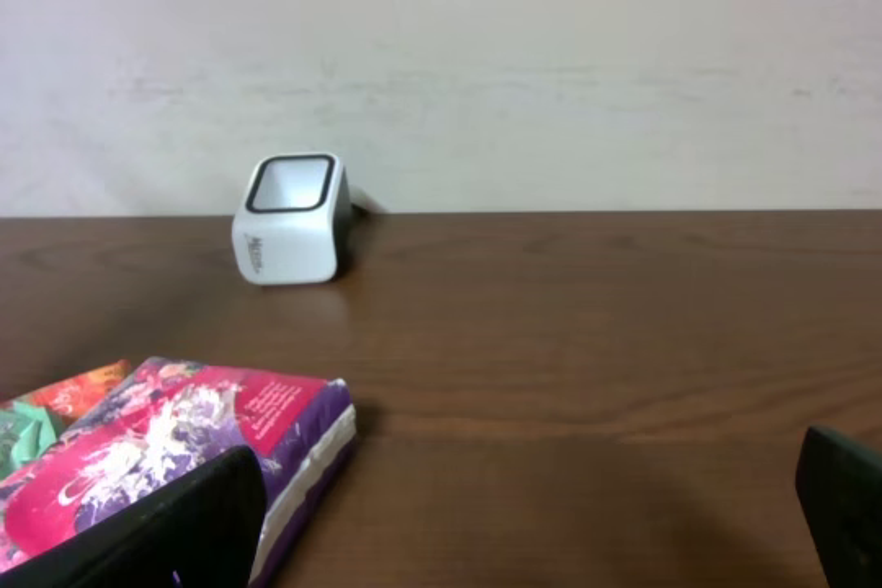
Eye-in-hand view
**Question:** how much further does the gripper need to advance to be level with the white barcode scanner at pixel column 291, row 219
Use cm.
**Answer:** I'd say 36.8 cm.

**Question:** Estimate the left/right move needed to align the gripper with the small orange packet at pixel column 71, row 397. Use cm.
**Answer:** Maybe 26.6 cm left.

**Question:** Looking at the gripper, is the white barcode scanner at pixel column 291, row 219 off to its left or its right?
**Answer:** Easy: left.

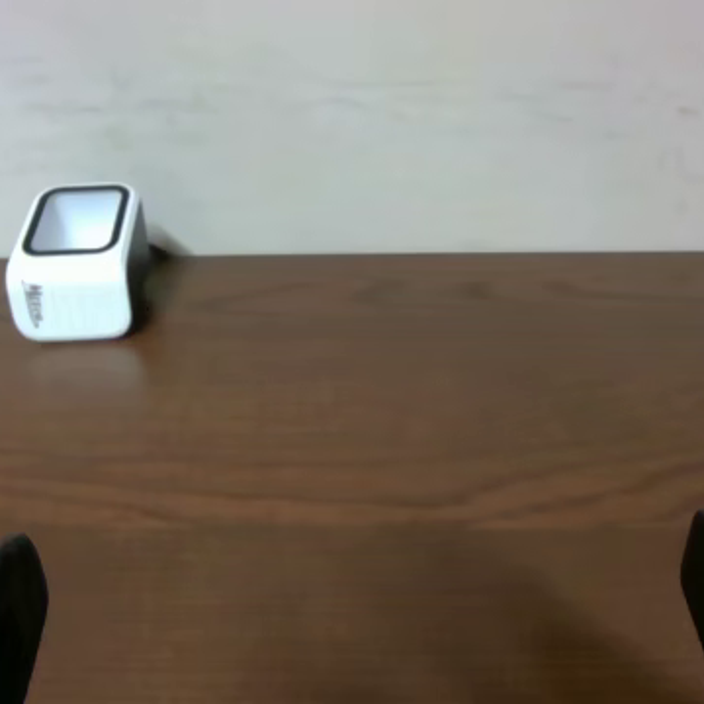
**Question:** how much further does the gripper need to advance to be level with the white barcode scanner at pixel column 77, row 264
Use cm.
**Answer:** I'd say 36.7 cm.

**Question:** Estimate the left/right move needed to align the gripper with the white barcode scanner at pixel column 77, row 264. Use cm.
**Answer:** Maybe 19.8 cm left.

